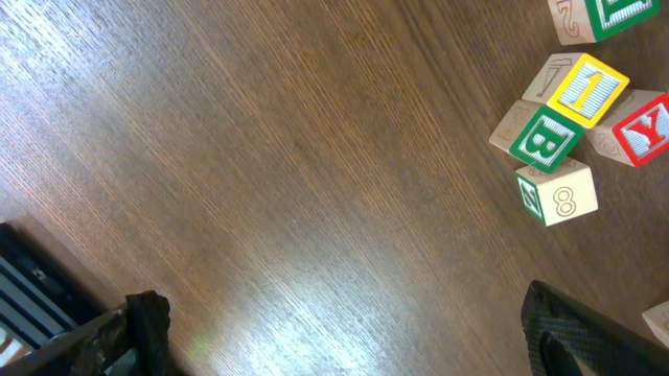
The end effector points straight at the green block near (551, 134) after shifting 0.120 metres to the right and 0.018 metres up.
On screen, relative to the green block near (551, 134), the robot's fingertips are lower.
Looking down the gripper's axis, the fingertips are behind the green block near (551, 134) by 0.110 metres.
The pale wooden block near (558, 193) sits 0.169 metres from the gripper's fingertips.
